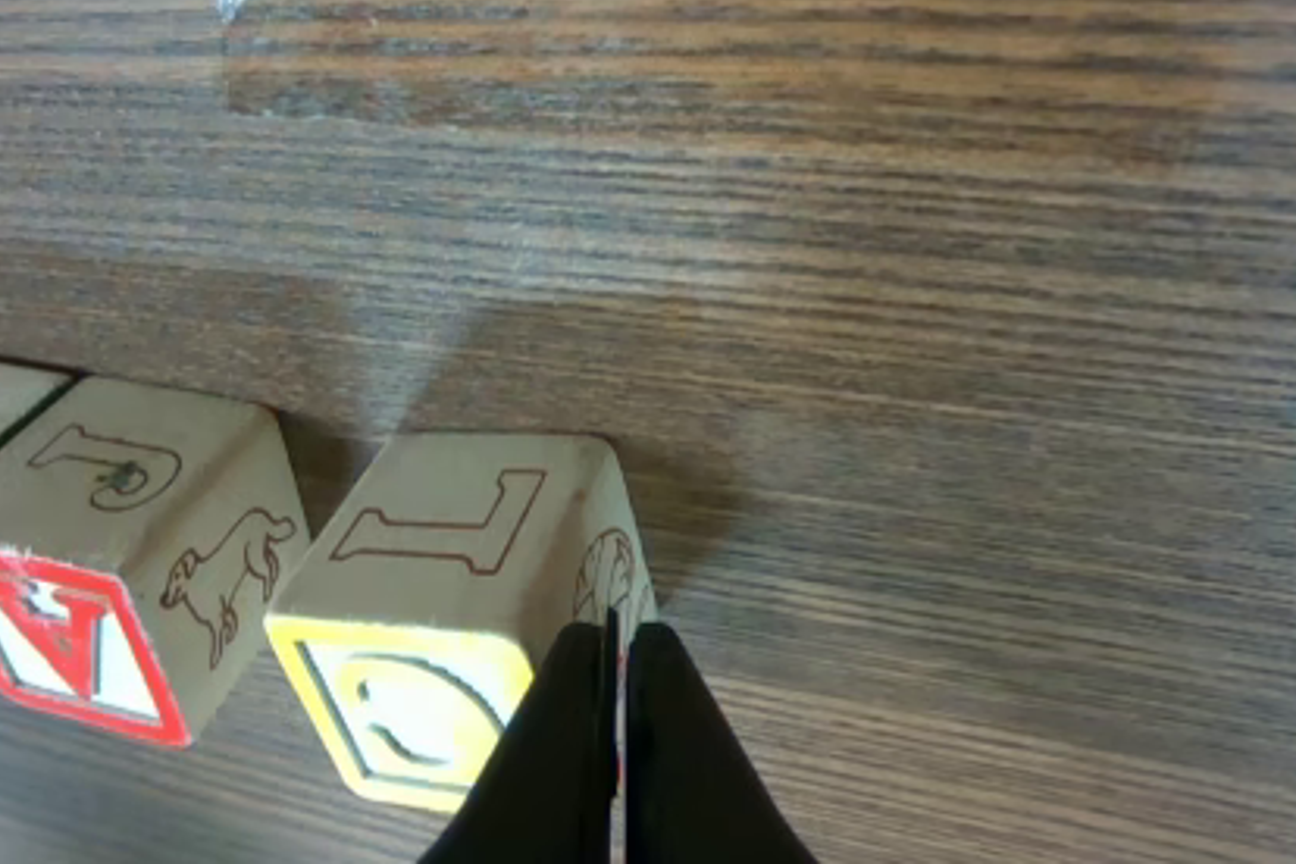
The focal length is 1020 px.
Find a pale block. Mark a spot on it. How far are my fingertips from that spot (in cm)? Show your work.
Where the fingertips would meet: at (617, 670), depth ≈ 9.5 cm
Pale block: at (480, 549), depth ≈ 10.2 cm
Ahead = object depth - fingertip depth = 10.2 - 9.5 = 0.7 cm
Right of the fingertips ≈ -1.4 cm
Down from the fingertips ≈ -1.0 cm
Distance = sqrt(ahead^2 + right^2 + down^2) = sqrt(0.7^2 + (-1.4)^2 + (-1.0)^2) = 1.9 cm
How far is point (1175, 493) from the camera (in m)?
0.099
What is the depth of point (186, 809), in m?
0.195
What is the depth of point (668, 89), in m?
0.092
